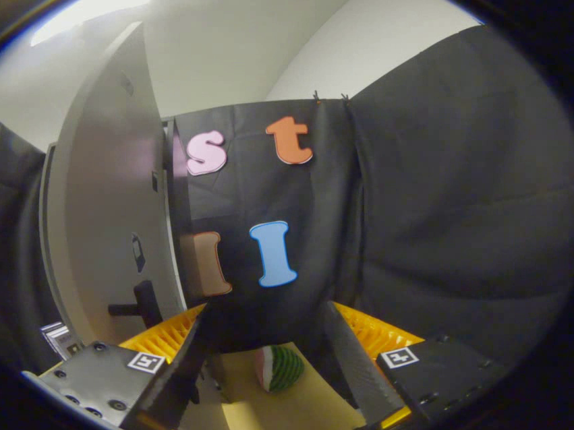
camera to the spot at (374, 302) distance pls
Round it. ~0.79 m
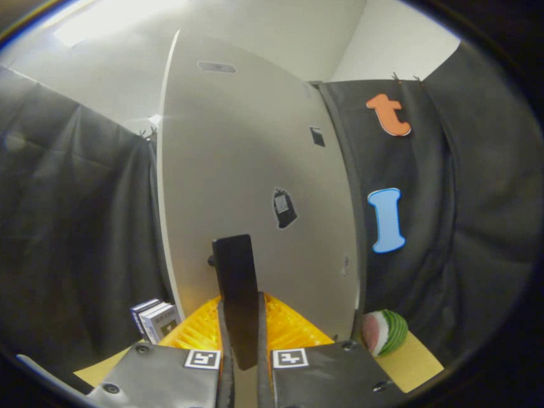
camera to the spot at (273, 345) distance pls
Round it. ~0.08 m
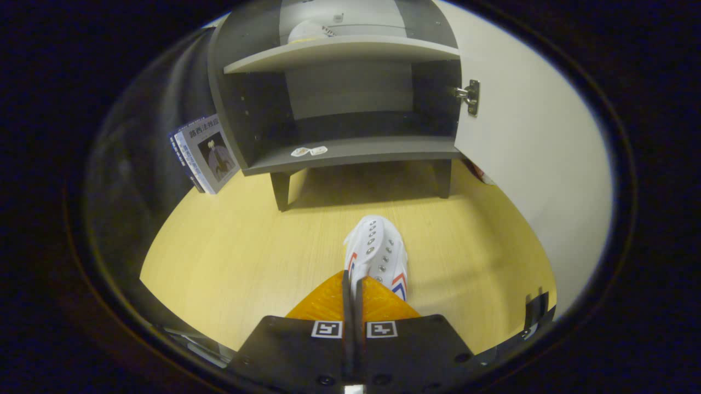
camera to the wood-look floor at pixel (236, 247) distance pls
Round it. ~0.27 m
